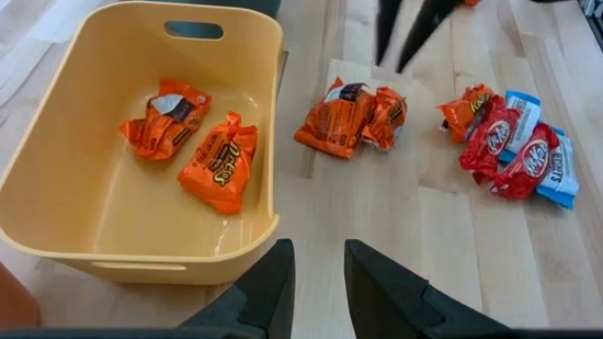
<question>Which border of the image, right or left, is nearer to the yellow bin @ (93, 210)?
A. left
B. right</question>
<answer>A.</answer>
<question>Suppose the red wrapper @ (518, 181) moved straight down the image without any sideways drift. Would it end up in the left half of the frame?
A. yes
B. no</question>
<answer>B.</answer>
<question>A tool is carried from the orange packet @ (213, 178) straight over to the red wrapper. Does it head left or right in the picture?
A. left
B. right</question>
<answer>B.</answer>
<question>A gripper heading camera-left to come level with the orange packet @ (213, 178) halts here. Which error is this, stopped short or overshot?
A. overshot
B. stopped short</question>
<answer>B.</answer>
